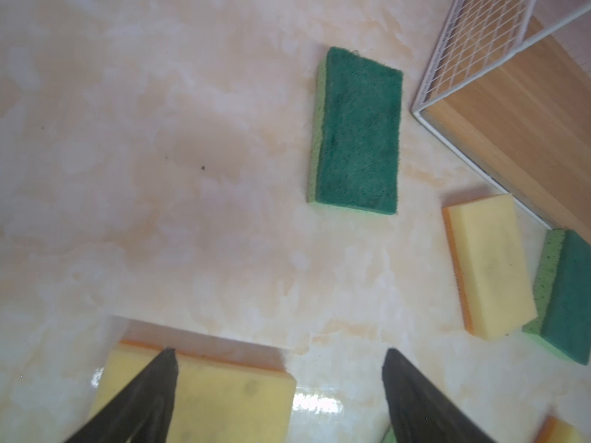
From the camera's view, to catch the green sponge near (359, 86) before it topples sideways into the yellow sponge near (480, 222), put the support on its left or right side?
Right
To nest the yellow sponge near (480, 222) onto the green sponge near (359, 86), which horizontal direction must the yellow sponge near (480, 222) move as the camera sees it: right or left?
Left
